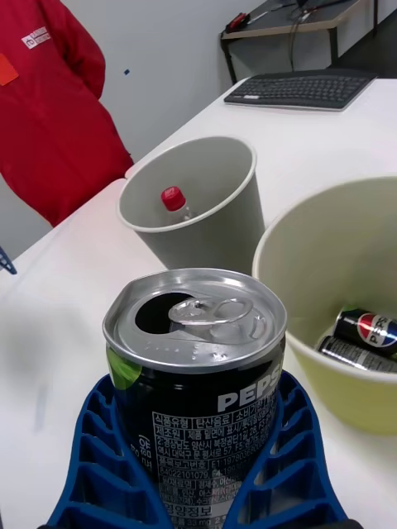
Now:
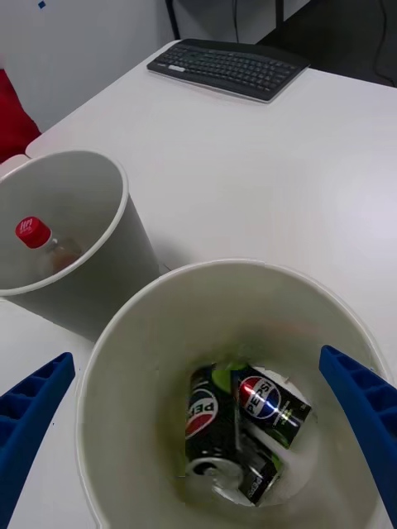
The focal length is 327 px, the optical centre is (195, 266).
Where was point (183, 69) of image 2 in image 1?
[257, 97]
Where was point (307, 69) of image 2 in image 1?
[375, 79]
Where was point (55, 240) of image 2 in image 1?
[187, 208]
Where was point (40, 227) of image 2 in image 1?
[179, 194]
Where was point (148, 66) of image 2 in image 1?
[225, 100]
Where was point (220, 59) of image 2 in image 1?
[291, 84]
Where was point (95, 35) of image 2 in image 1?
[167, 90]
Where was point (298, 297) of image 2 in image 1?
out of view
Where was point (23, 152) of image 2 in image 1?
[123, 176]
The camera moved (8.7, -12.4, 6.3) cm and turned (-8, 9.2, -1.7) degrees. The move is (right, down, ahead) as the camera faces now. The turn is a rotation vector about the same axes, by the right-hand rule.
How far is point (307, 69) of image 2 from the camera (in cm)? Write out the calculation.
Match in image 1: (375, 79)
Lens distortion: too large to triangulate
Depth by eye: about 77.7 cm
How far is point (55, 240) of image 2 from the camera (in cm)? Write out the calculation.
Match in image 1: (187, 208)
Lens distortion: small
With the camera's turn undone = (187, 208) rotated by (8, -9.2, 1.7) degrees = (135, 157)
Disparity in y = 157 - 240 = -83 px
Pixels from centre = 157 - 266 = -109 px
Depth = (focal length * move down - pixels from centre * move ahead) / disparity = (327 * (-12.4) - (-109) * 6.3) / (-83) = (-4054.8 - (-686.7)) / (-83) = -3368.1 / (-83) = 40.6 cm
